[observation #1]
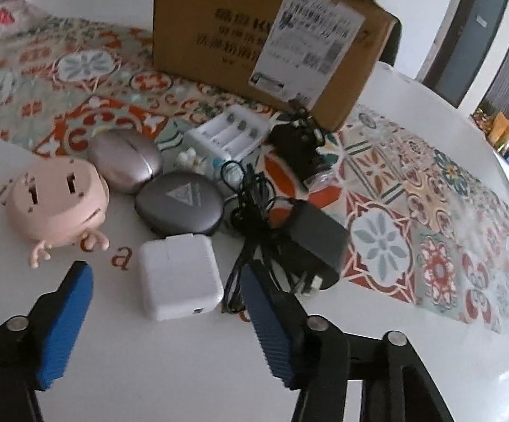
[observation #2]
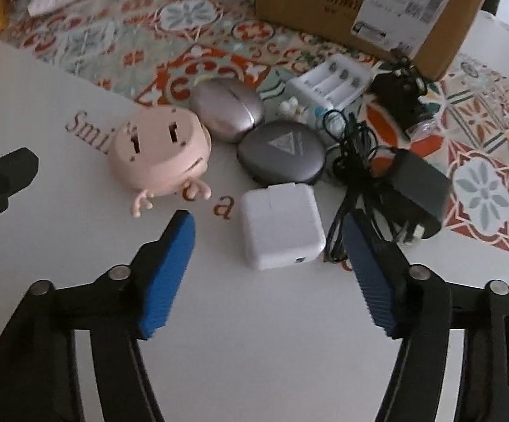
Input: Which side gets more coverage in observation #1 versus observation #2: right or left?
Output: right
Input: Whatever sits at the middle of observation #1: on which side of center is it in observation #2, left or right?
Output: right
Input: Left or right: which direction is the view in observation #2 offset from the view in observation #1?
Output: left
